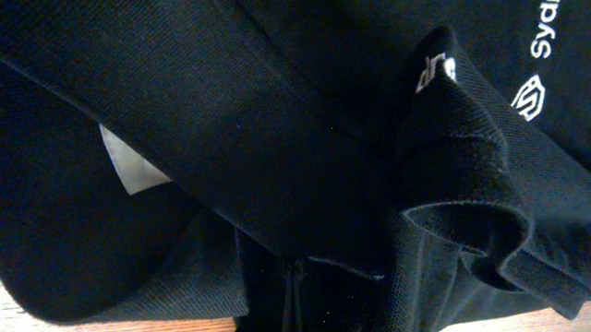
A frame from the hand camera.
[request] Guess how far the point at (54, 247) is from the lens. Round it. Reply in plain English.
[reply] 11 cm, roughly.
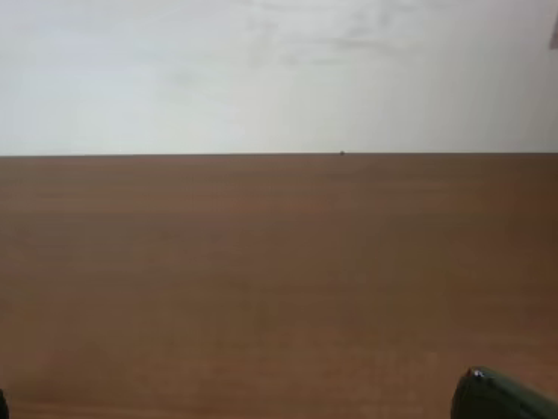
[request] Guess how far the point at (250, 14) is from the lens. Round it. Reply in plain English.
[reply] 55 cm, roughly.
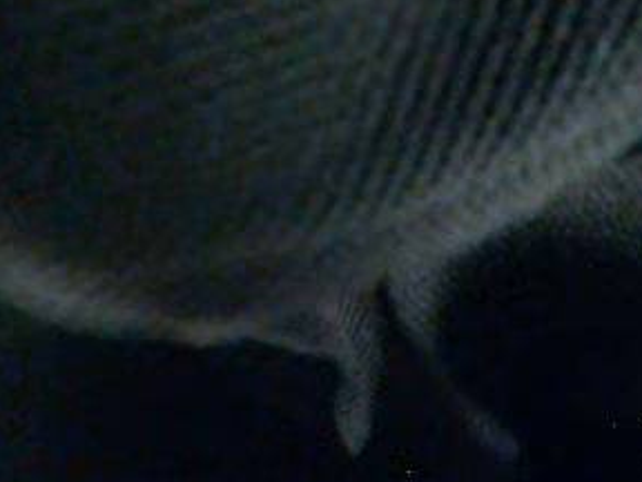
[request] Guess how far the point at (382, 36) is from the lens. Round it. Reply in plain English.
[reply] 7 cm, roughly.
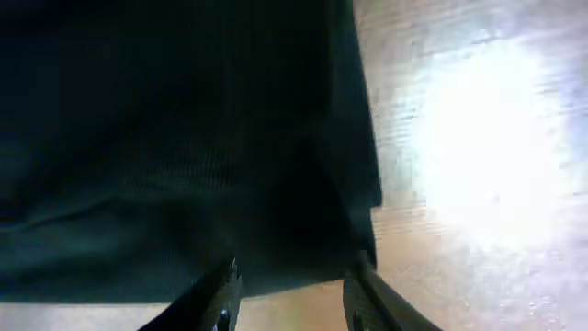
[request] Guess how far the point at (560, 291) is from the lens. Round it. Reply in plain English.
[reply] 13 cm, roughly.
